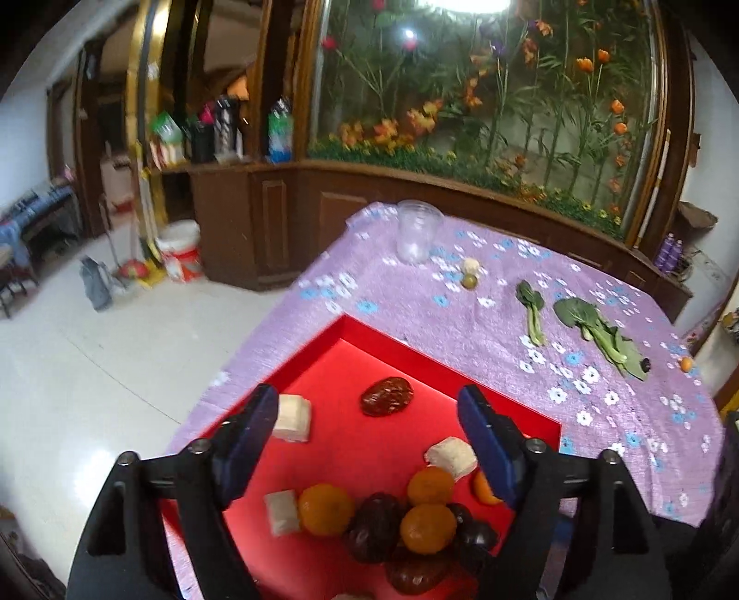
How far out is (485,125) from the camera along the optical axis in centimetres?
100.9

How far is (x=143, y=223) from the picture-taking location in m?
1.466

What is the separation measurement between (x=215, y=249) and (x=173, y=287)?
0.434 metres

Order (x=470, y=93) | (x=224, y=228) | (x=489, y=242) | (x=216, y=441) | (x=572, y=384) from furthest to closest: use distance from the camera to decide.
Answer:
(x=224, y=228) → (x=470, y=93) → (x=489, y=242) → (x=572, y=384) → (x=216, y=441)

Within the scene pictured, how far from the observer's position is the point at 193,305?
1.429 m

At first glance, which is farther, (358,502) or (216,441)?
(358,502)

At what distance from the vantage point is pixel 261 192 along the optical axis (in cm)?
124.4

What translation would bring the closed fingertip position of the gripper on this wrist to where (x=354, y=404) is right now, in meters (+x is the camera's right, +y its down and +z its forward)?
(-0.011, 0.044, 0.101)

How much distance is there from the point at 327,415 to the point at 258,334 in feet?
0.419

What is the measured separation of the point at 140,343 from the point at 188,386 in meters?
0.466

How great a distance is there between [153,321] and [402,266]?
1.532 meters

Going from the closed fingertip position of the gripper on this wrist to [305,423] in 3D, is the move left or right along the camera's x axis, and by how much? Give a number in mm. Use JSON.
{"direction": "left", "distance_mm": 45}

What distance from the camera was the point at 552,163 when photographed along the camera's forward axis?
102.3cm

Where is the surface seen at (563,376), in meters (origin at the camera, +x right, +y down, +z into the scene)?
(0.236, 0.080, 0.279)

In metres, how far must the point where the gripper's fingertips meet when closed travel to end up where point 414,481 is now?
0.091

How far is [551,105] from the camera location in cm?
84.5

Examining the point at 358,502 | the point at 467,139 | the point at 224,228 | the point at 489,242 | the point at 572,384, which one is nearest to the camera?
the point at 358,502

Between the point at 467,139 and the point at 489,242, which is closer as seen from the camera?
the point at 489,242

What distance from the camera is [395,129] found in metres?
1.088

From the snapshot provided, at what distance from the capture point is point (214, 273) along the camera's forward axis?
157.2 cm

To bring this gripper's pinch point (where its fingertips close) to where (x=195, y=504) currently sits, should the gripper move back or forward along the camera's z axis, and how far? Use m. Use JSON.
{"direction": "back", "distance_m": 0.085}

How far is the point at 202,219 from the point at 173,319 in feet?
1.915

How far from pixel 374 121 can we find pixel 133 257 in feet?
6.245

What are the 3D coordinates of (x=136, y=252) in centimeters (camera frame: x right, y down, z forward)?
(-173.8, -44.2, 157.2)

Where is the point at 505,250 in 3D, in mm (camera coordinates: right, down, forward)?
(299, -132, 560)

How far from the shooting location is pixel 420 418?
0.229 meters

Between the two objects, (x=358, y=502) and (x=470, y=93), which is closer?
(x=358, y=502)
